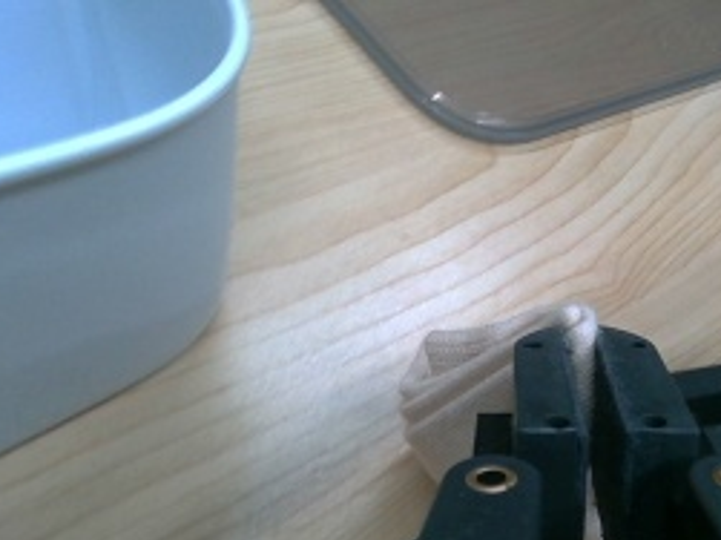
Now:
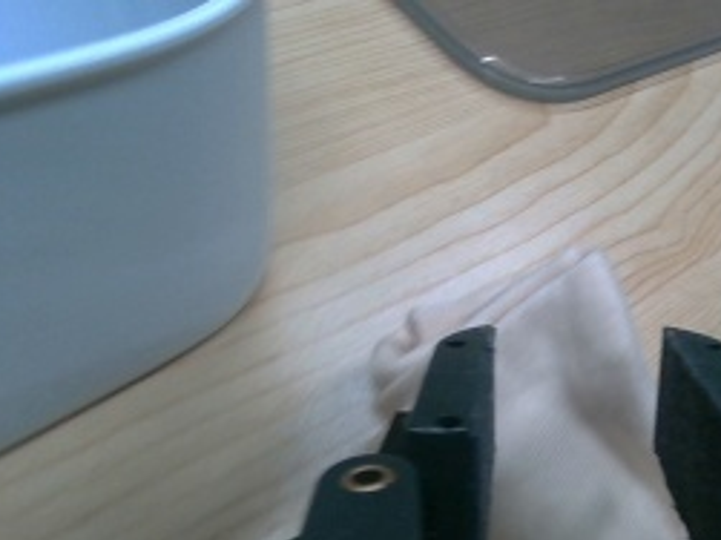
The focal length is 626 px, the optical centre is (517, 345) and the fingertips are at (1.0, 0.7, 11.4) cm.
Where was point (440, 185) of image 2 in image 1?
[390, 222]
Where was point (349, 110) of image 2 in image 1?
[304, 143]
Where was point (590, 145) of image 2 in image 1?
[534, 187]
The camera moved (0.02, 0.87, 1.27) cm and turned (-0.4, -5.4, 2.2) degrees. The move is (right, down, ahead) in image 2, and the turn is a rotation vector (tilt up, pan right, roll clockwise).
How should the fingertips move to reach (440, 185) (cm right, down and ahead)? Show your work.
In image 1: (390, 222)
Lens distortion: small
With the camera's turn undone = (390, 222) rotated by (0.4, 5.4, -2.2) degrees = (446, 223)
Disparity in y = 223 - 185 = 38 px
Pixels from centre = 223 - 345 = -122 px
Depth = (focal length * move down - pixels from centre * move ahead) / disparity = (626 * 0.87 - (-122) * 1.27) / 38 = (544.62 - (-154.94)) / 38 = 699.56 / 38 = 18.4 cm
Right of the camera = (x - centre x) * depth / focal length = (440 - 517) * 18.4 / 626 = -2.3 cm
Down from the camera = (y - centre y) * depth / focal length = (185 - 345) * 18.4 / 626 = -4.7 cm
From the fingertips = (right, down, depth) - fingertips = (-2.3, -4.7, 18.4) - (1.0, 0.7, 11.4) = (-3.3, -5.4, 7.0) cm
Would the fingertips close on that exact spot? no
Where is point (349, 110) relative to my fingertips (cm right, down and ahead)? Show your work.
In image 1: (304, 143)
Lens distortion: small
With the camera's turn undone = (304, 143) rotated by (0.4, 5.4, -2.2) degrees = (360, 151)
Disparity in y = 151 - 110 = 41 px
Pixels from centre = 151 - 345 = -194 px
Depth = (focal length * move down - pixels from centre * move ahead) / disparity = (626 * 0.87 - (-194) * 1.27) / 41 = (544.62 - (-246.38)) / 41 = 791 / 41 = 19.3 cm
Right of the camera = (x - centre x) * depth / focal length = (349 - 517) * 19.3 / 626 = -5.2 cm
Down from the camera = (y - centre y) * depth / focal length = (110 - 345) * 19.3 / 626 = -7.2 cm
From the fingertips = (right, down, depth) - fingertips = (-5.2, -7.2, 19.3) - (1.0, 0.7, 11.4) = (-6.2, -7.9, 7.9) cm
Would the fingertips close on that exact spot? no
